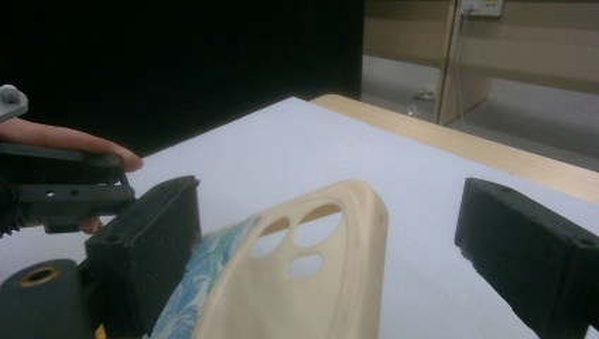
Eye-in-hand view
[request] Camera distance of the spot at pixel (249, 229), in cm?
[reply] around 13 cm
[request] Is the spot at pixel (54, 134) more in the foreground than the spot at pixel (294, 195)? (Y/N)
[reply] Y
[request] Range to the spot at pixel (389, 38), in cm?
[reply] around 177 cm
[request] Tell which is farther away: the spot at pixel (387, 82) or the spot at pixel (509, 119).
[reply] the spot at pixel (387, 82)
